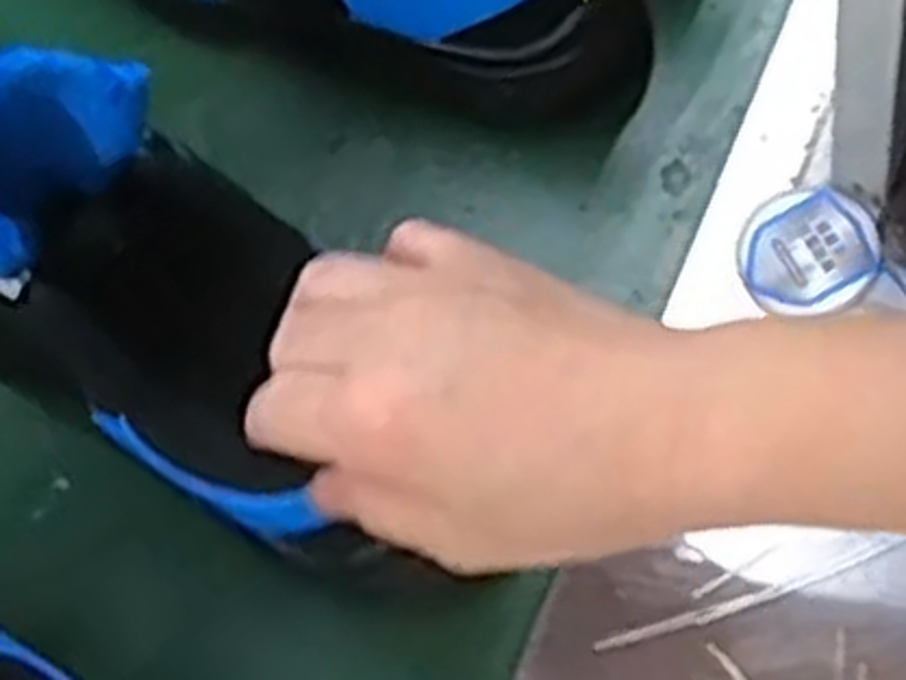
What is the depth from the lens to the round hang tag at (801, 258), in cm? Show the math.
Edges: (735, 257), (885, 258)
Physical size parallel to the image plane: about 5.2 cm
Size in pixels = sqrt((885 - 735)^2 + (258 - 257)^2) = 150 px
Focal length: about 1480 px
Depth = focal length * physical size / size in pixels = 1480 * 5.2 / 150 = 51.3 cm
